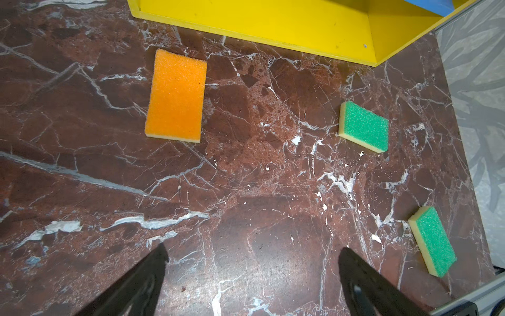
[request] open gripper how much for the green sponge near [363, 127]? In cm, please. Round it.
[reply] Approximately 7 centimeters.
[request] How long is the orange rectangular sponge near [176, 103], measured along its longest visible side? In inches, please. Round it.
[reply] Approximately 5 inches.
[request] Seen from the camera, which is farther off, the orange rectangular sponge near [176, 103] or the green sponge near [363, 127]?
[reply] The green sponge.
